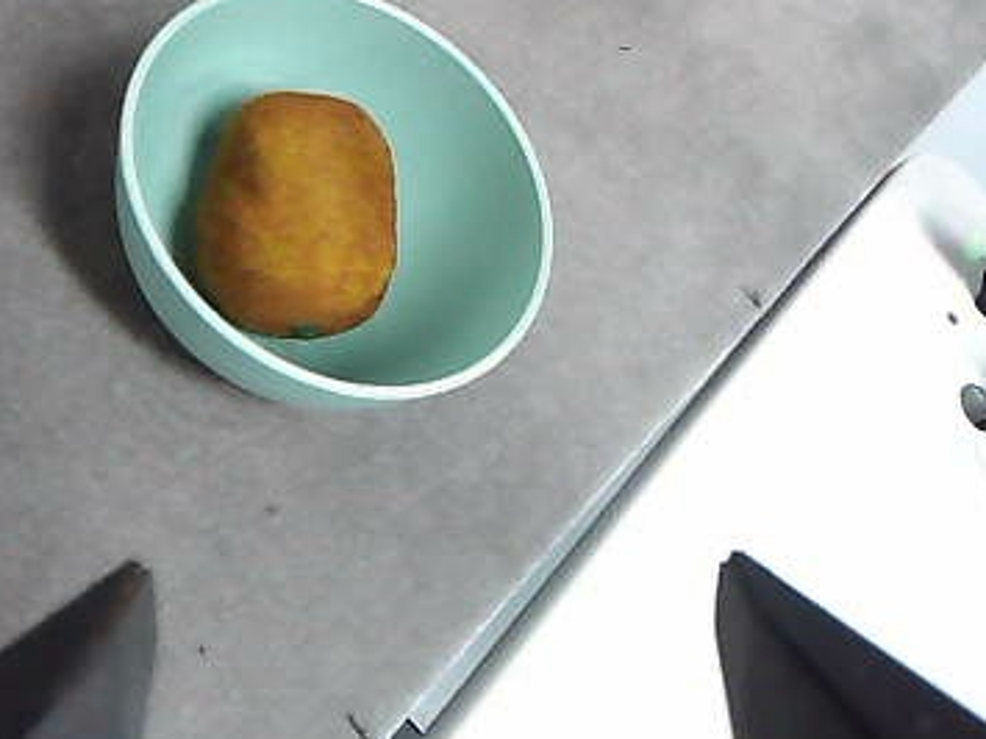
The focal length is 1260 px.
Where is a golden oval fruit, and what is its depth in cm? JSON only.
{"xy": [295, 209], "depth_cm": 32.4}
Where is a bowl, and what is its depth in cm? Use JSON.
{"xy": [493, 220], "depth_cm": 36.5}
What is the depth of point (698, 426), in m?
0.42
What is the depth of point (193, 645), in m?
0.31
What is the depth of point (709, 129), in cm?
48.9
